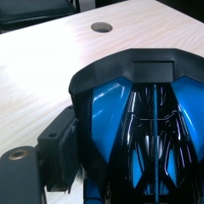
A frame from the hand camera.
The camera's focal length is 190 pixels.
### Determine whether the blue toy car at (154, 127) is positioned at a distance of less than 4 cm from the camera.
no

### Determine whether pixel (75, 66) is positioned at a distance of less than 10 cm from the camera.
no

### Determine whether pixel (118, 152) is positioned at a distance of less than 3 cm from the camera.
no

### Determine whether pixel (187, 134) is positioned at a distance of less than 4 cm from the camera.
no

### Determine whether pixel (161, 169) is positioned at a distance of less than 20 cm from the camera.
yes

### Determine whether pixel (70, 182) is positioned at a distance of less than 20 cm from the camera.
yes

